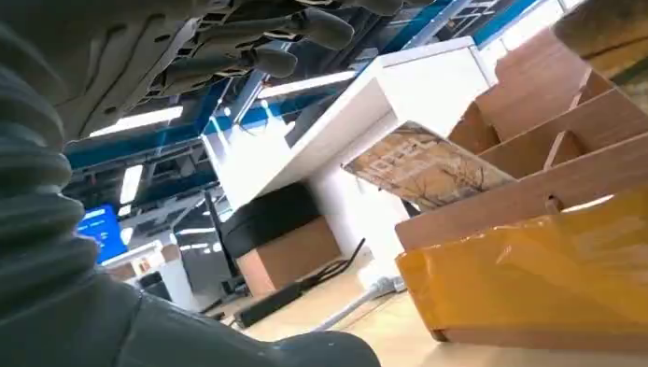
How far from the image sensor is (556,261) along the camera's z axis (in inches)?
5.10

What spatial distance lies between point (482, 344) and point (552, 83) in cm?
16.1

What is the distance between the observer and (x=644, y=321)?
0.363ft

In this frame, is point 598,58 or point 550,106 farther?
point 550,106

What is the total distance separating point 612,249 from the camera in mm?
114

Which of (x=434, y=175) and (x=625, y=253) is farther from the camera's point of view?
(x=434, y=175)

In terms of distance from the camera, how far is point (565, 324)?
0.13m

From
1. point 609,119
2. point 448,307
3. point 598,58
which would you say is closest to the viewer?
point 598,58

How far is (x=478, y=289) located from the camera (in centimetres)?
16.2

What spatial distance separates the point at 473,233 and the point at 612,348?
59 millimetres

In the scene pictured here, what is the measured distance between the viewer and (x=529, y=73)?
0.795 ft

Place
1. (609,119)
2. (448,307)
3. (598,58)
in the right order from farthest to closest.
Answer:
(448,307) → (609,119) → (598,58)

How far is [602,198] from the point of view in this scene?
113 millimetres

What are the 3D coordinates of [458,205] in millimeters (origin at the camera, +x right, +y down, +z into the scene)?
(55, 9, 159)

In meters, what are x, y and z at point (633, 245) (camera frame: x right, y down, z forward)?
(0.090, 0.018, 0.108)

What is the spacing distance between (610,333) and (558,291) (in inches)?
0.75

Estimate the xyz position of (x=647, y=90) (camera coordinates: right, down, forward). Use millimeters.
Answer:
(80, -23, 92)

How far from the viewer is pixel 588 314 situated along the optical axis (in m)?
0.12

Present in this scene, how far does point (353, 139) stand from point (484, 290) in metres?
0.61

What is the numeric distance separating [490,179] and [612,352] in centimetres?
6.9

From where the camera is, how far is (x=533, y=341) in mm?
146

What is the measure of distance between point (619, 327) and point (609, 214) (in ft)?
0.12

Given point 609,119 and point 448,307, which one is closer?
point 609,119
